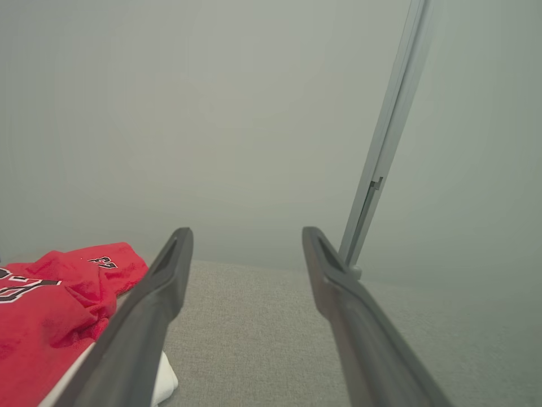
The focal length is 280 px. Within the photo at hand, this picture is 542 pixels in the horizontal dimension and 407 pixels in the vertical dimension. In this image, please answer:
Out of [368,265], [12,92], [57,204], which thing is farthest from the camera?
[368,265]

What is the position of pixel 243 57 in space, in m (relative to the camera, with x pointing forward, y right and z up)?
(0.594, -0.059, 0.308)

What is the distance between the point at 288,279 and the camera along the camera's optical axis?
44.6 centimetres

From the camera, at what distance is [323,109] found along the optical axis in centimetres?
64.3

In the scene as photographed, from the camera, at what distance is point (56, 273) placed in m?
0.275

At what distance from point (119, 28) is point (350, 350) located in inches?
27.89

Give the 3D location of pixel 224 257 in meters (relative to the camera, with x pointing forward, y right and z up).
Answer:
(0.733, -0.126, -0.145)

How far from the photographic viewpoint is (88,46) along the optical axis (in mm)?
555

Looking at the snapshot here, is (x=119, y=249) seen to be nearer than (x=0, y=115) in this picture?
Yes

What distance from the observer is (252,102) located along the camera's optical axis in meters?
0.624

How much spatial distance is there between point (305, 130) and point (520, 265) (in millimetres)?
762

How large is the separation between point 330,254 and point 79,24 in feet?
2.368

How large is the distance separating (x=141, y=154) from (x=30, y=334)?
531 millimetres

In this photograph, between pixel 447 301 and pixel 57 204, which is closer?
pixel 447 301

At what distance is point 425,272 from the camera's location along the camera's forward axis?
32.04 inches

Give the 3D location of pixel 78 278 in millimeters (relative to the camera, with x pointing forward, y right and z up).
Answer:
(266, -198, -78)

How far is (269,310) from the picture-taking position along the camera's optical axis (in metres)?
0.343

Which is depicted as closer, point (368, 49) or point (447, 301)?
point (447, 301)

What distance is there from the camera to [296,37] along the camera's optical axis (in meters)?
0.592

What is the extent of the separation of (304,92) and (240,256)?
1.410ft

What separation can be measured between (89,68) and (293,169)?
50.1 centimetres

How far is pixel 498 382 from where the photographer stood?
295 millimetres

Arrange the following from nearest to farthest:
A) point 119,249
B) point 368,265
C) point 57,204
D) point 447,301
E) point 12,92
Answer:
point 119,249, point 447,301, point 12,92, point 57,204, point 368,265
